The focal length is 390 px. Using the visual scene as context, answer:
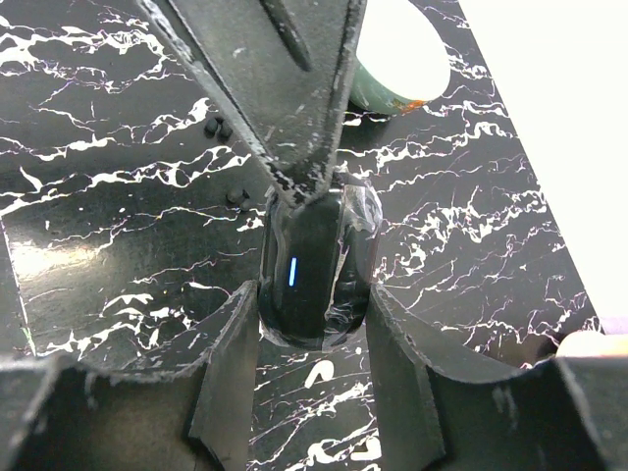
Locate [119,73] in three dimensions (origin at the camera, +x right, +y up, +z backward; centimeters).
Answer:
(-18.6, 15.6, -35.6)

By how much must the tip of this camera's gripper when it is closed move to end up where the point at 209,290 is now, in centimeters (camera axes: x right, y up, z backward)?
(-9.4, -2.6, -19.0)

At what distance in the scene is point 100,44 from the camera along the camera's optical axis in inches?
13.98

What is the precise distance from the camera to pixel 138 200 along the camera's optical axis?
0.333m

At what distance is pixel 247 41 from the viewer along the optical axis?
0.087m

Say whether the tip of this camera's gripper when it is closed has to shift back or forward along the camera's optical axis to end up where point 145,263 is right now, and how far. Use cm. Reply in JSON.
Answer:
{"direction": "forward", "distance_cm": 17.2}

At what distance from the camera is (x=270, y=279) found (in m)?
0.130

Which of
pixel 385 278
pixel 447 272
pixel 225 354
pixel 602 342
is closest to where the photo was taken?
pixel 225 354

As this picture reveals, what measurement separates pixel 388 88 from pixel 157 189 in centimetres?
25.9

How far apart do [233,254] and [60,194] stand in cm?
14.7

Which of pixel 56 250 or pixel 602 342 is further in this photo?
pixel 602 342

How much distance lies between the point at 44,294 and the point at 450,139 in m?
0.518

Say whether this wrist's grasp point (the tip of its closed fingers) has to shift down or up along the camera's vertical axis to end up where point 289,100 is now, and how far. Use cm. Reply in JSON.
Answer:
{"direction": "up", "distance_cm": 5.3}

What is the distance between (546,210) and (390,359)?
2.160 ft

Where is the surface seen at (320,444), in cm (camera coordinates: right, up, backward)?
(0.2, -18.6, -34.6)

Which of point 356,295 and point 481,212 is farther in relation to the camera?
point 481,212

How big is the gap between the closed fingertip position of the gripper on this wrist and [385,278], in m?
0.295

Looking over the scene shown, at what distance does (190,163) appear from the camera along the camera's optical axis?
0.364m

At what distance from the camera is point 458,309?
1.548 feet

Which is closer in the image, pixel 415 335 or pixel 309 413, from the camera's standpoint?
pixel 415 335

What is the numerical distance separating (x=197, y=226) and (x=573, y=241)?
1.928ft

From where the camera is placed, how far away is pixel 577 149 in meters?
0.581

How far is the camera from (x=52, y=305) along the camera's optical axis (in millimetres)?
283

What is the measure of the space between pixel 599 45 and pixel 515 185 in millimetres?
214

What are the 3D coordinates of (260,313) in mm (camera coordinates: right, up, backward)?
(-20, -26, -135)

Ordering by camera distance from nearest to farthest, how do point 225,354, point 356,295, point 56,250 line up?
point 225,354 → point 356,295 → point 56,250

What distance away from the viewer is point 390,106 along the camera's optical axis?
0.443 metres
